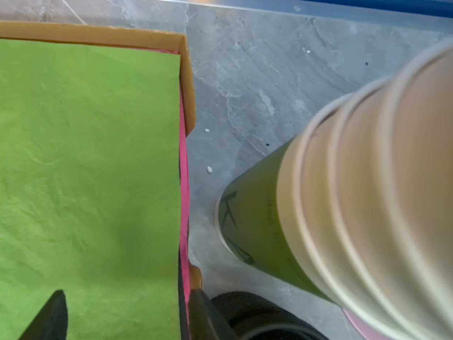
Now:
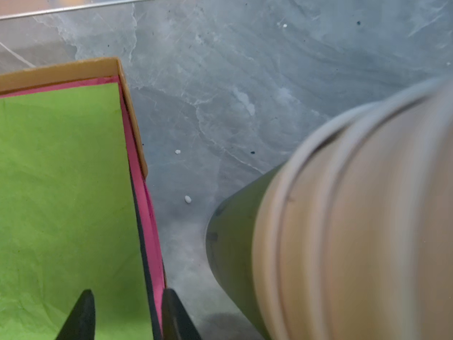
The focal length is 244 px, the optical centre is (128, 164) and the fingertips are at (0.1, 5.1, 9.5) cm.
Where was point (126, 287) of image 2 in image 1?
[165, 208]
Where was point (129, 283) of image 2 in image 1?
[168, 206]
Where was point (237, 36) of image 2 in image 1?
[268, 50]
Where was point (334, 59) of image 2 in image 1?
[343, 87]
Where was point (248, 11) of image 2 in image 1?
[281, 33]
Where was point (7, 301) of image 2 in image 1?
[68, 200]
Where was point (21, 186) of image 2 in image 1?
[89, 117]
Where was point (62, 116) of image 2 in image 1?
[131, 71]
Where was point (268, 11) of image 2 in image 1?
[297, 37]
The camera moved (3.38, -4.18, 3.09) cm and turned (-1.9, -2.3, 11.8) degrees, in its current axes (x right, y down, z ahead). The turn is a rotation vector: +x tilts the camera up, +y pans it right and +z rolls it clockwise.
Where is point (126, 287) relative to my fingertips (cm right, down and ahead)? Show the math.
Same point in image 1: (165, 208)
Lens distortion: small
Corrected for the turn = (165, 208) rotated by (1.9, 2.3, -11.8) degrees = (182, 191)
Parallax in y = 191 - 287 = -96 px
Pixels from centre = 191 - 164 = 27 px
Depth = (focal length * move down - pixels from centre * move ahead) / parallax = (244 * (-4.18) - 27 * 3.09) / (-96) = (-1019.92 - 83.43) / (-96) = -1103.35 / (-96) = 11.5 cm
Right of the camera ≈ -0.1 cm
Down from the camera ≈ 5.4 cm
From the fingertips = (right, down, depth) - fingertips = (-0.1, 5.4, 11.5) - (0.1, 5.1, 9.5) = (-0.2, 0.3, 2.0) cm
Between the fingers? no
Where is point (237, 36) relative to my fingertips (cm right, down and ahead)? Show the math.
Same point in image 1: (268, 50)
Lens distortion: small
Corrected for the turn = (268, 50) rotated by (1.9, 2.3, -11.8) degrees = (255, 9)
Parallax in y = 9 - 36 = -27 px
Pixels from centre = 9 - 164 = -155 px
Depth = (focal length * move down - pixels from centre * move ahead) / parallax = (244 * (-4.18) - (-155) * 3.09) / (-27) = (-1019.92 - (-478.95)) / (-27) = -540.97 / (-27) = 20.0 cm
Right of the camera ≈ 9.0 cm
Down from the camera ≈ -9.8 cm
From the fingertips = (right, down, depth) - fingertips = (9.0, -9.8, 20.0) - (0.1, 5.1, 9.5) = (8.9, -14.9, 10.5) cm
Between the fingers? no
